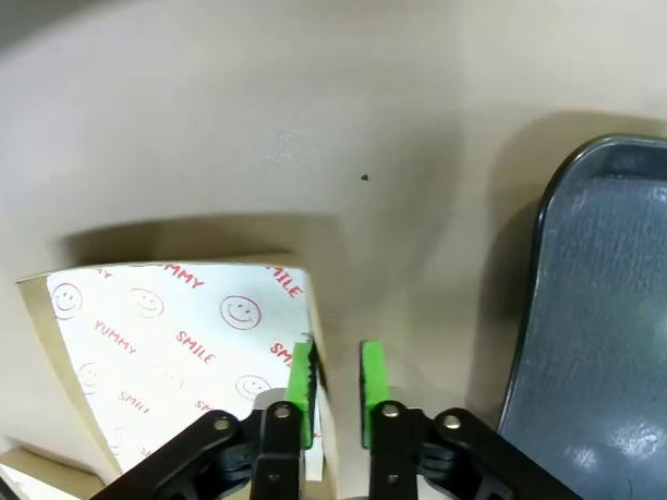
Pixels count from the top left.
- deeper of pixel <107, 34> and the empty lined box at <165, 339>: the empty lined box at <165, 339>
- depth to pixel <238, 266>: 15.0 cm
- pixel <605, 142> depth estimate: 9.7 cm
- range pixel <174, 370> to the empty lined box at <165, 339>: 1.9 cm
- pixel <174, 370> rearward offset from pixel <58, 143>: 4.0 cm
